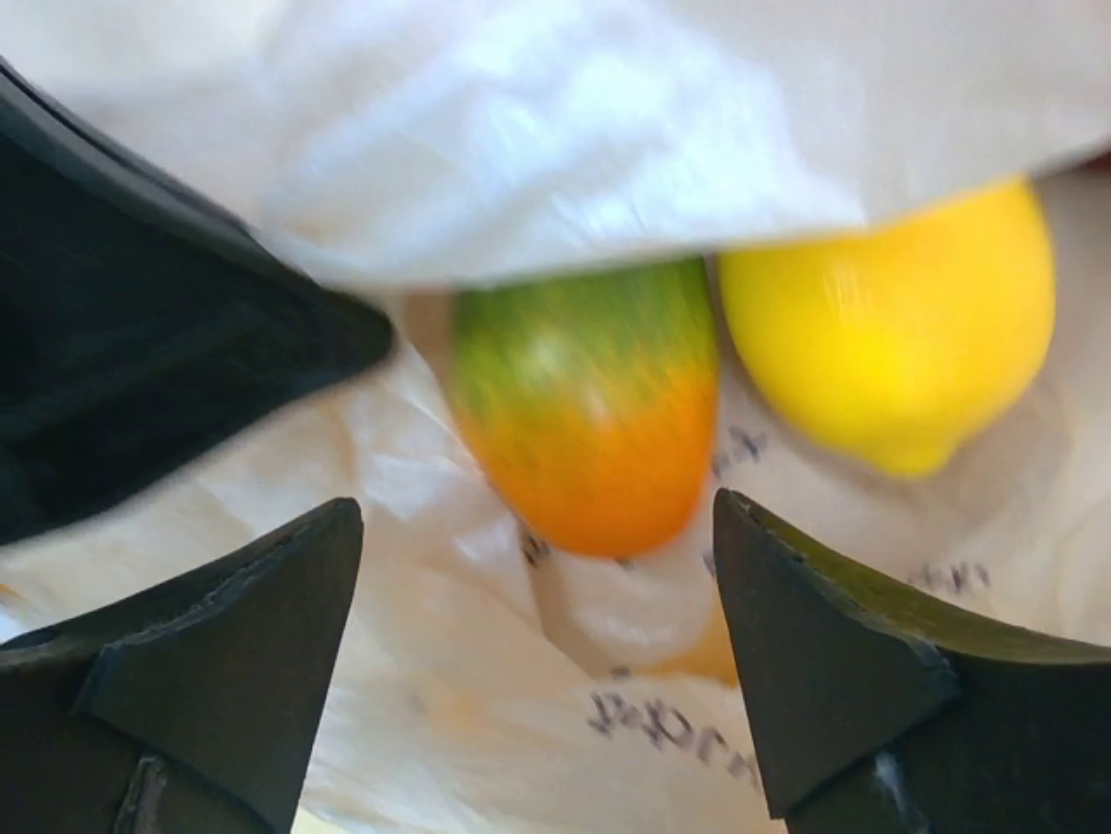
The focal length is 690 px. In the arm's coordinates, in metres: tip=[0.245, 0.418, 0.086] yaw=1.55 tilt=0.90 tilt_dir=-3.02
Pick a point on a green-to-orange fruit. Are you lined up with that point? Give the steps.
Green-to-orange fruit: at (591, 409)
Going straight down, the gripper lands at: (542, 506)
Gap right in the image ≈ 0.013 m
Gap up in the image ≈ 0.021 m
Image right, in the arm's axes = (cos(yaw), sin(yaw)) = (cos(1.55), sin(1.55)) = (0.021, 1.000)
Image up, in the arm's axes = (-sin(yaw), cos(yaw)) = (-1.000, 0.021)
Move = gap right × image right + gap up × image up = 0.013 × (0.021, 1.000) + 0.021 × (-1.000, 0.021) = (-0.021, 0.013) m
Target = tip + move = (0.245, 0.418) + (-0.021, 0.013) = (0.224, 0.431) m
Distance to move = √((-0.021)² + 0.013²) = 0.025 m
Lined up (within 0.02 m)? 0.025 ≥ 0.02, so no
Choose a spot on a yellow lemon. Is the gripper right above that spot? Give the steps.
Yellow lemon: at (894, 320)
Going straight down, the gripper lands at: (542, 506)
Gap right in the image ≈ 0.073 m
Gap up in the image ≈ 0.039 m
Image right, in the arm's axes = (cos(yaw), sin(yaw)) = (cos(1.55), sin(1.55)) = (0.021, 1.000)
Image up, in the arm's axes = (-sin(yaw), cos(yaw)) = (-1.000, 0.021)
Move = gap right × image right + gap up × image up = 0.073 × (0.021, 1.000) + 0.039 × (-1.000, 0.021) = (-0.037, 0.074) m
Target = tip + move = (0.245, 0.418) + (-0.037, 0.074) = (0.208, 0.492) m
Distance to move = √((-0.037)² + 0.074²) = 0.083 m
Lined up (within 0.02 m)? 0.083 ≥ 0.02, so no
